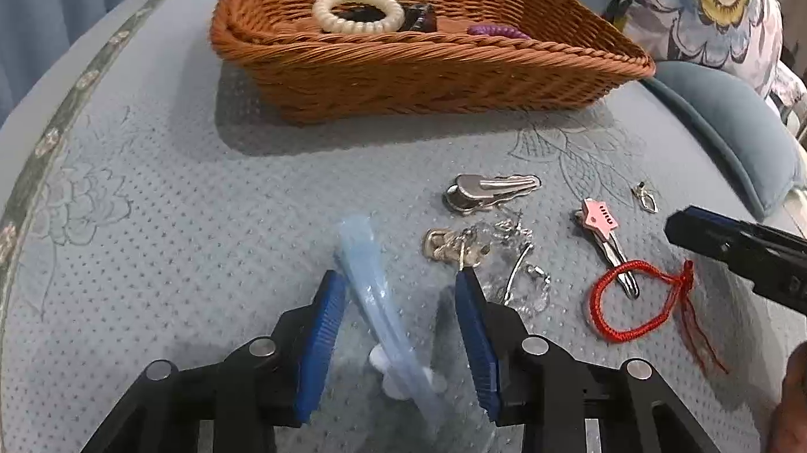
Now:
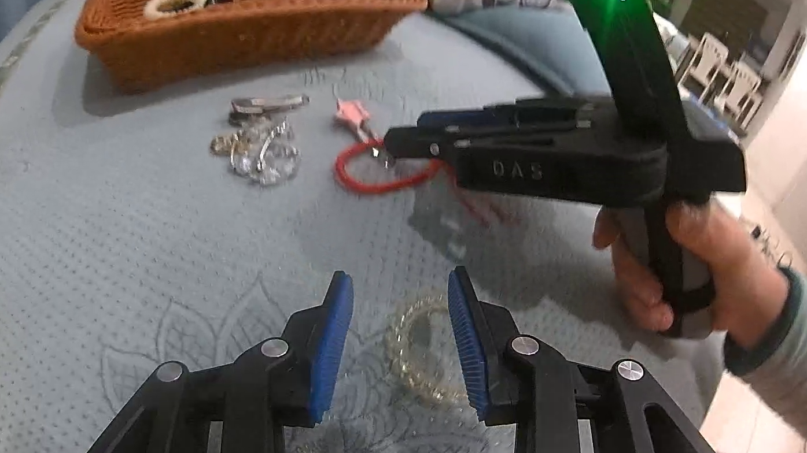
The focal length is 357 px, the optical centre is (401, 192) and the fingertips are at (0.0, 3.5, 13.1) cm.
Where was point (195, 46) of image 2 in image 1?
[397, 81]
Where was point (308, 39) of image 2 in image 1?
[530, 90]
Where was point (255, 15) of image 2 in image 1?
[486, 56]
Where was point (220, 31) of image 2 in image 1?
[435, 68]
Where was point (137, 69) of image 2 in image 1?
[308, 97]
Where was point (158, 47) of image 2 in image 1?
[347, 76]
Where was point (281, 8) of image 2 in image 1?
[516, 53]
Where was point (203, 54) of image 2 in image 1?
[402, 91]
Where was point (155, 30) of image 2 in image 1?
[353, 56]
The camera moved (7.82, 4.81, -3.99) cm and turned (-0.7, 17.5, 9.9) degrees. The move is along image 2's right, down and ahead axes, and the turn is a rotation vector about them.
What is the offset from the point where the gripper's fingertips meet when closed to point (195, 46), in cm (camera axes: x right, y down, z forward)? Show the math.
In image 1: (397, 81)
Lens distortion: too large to triangulate
Estimated depth ≈ 19.6 cm
Right of the camera ≈ -13.8 cm
Down from the camera ≈ -9.8 cm
From the fingertips = (right, down, depth) − fingertips = (-13.8, -9.8, 19.6) − (0.0, 3.5, 13.1) = (-13.8, -13.3, 6.5) cm
Between the fingers? no
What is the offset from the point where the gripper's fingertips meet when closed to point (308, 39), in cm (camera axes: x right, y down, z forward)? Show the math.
In image 1: (530, 90)
Lens distortion: too large to triangulate
Estimated depth ≈ 25.7 cm
Right of the camera ≈ -7.4 cm
Down from the camera ≈ -12.1 cm
From the fingertips = (right, down, depth) − fingertips = (-7.4, -12.1, 25.7) − (0.0, 3.5, 13.1) = (-7.4, -15.6, 12.6) cm
Between the fingers? no
